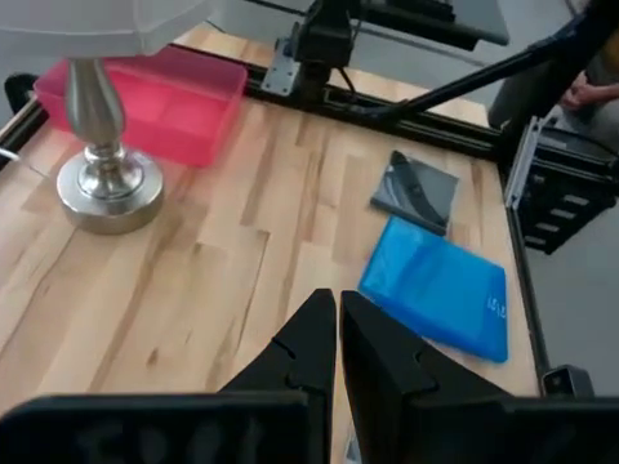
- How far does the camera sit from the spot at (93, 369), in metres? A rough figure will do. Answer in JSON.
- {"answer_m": 0.41}
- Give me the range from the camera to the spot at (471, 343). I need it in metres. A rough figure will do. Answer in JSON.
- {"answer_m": 0.50}
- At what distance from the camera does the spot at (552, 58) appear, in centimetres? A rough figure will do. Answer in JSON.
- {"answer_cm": 61}
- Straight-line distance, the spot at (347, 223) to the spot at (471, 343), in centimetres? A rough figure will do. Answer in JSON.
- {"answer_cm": 23}
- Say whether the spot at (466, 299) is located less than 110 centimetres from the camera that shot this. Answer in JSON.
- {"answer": true}
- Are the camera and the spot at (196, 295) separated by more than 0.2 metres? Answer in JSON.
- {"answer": true}
